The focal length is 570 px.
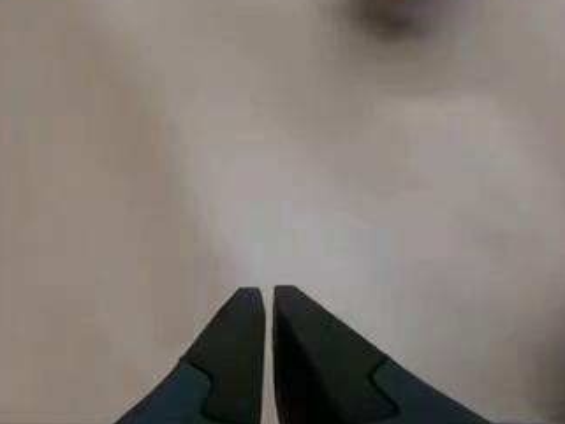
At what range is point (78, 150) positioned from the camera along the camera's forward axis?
0.273m

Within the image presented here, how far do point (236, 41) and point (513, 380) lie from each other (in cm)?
19.7

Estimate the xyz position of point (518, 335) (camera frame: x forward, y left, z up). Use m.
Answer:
(0.246, -0.095, -0.050)

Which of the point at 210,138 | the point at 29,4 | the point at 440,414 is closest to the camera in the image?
the point at 440,414

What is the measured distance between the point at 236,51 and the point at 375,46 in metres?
0.067

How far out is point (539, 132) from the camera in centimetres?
26.7

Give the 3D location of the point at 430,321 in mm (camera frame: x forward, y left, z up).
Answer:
(248, -61, -46)

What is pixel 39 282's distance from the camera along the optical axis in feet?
0.844

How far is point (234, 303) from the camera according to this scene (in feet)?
0.309

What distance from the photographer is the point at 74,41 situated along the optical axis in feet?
0.946

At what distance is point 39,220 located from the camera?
265 mm

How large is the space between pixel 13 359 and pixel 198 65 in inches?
6.57

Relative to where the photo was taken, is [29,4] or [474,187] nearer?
[474,187]

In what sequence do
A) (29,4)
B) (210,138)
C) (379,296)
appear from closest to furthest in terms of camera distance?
1. (379,296)
2. (210,138)
3. (29,4)

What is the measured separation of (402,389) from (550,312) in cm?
20.4

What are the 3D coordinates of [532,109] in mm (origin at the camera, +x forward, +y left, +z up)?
(270, -110, 46)

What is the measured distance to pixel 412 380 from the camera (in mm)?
71

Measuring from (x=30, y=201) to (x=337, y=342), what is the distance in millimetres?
229

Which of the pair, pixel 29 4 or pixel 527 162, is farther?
pixel 29 4

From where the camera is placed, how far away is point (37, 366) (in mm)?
247

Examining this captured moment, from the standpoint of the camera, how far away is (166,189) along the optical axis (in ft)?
0.874

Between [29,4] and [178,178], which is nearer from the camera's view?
[178,178]

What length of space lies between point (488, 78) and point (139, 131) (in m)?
0.165
